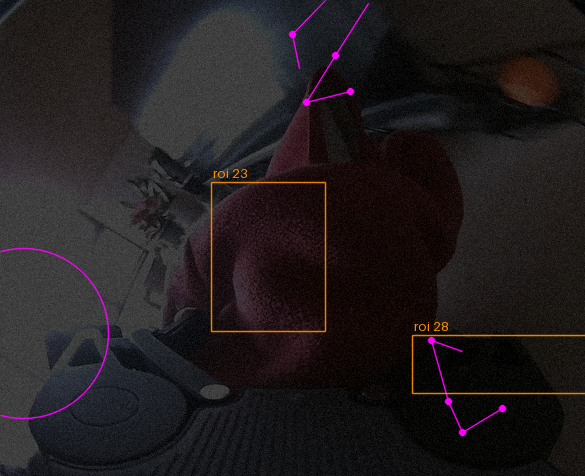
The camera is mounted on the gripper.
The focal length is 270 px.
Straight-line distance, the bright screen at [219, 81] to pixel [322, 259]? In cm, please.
Close to 32.1 cm.
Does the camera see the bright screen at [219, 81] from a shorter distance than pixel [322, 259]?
No
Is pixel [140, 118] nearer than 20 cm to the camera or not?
No
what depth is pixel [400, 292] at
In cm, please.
Depth: 7.7 cm.
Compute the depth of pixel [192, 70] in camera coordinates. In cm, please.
Somewhere near 29.1 cm.
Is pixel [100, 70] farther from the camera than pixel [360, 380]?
Yes
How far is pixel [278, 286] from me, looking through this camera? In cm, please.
8.1 cm from the camera.
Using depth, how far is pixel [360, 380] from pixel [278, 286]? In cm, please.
3.6 cm
